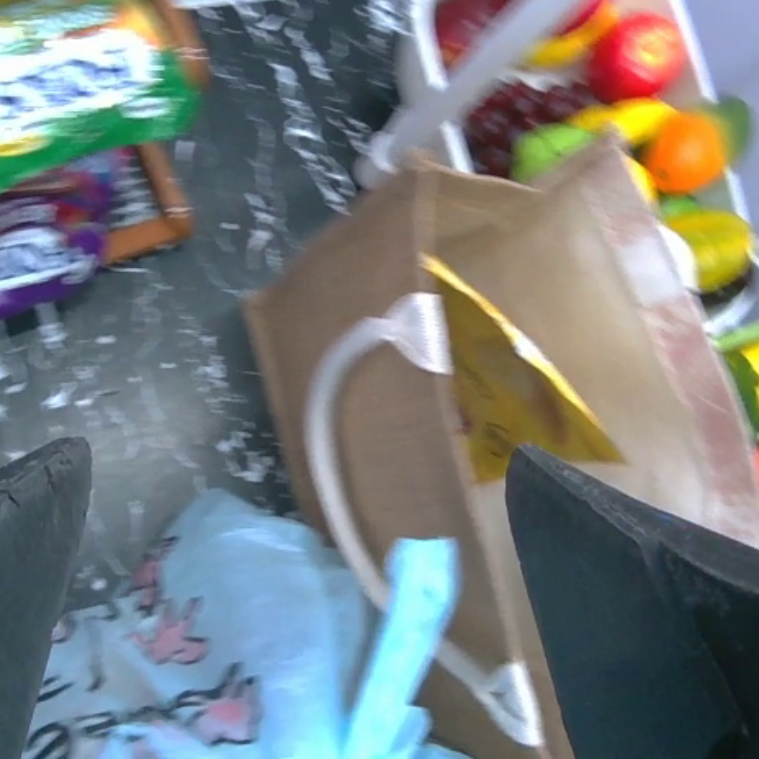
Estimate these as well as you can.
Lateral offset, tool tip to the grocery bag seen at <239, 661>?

My estimate is 0.029 metres to the left.

